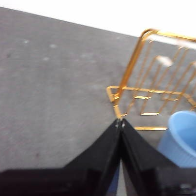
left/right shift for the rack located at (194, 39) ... 13 cm to the right
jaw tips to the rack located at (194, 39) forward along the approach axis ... 28 cm
